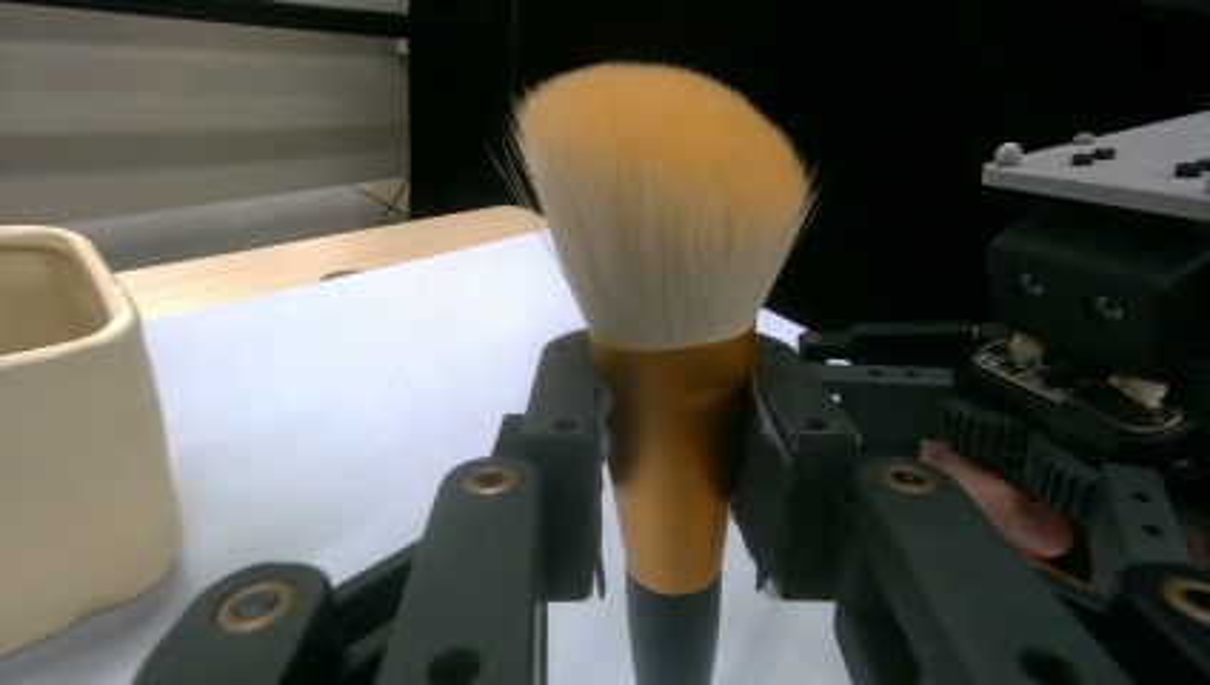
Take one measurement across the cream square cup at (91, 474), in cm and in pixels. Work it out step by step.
True size ≈ 12.1 cm
Edges: (91, 246), (91, 615)
Apparent size = 615 - 246 = 369 px
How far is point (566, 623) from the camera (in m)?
0.24
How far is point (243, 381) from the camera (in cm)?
32.2
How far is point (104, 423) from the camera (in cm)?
17.4
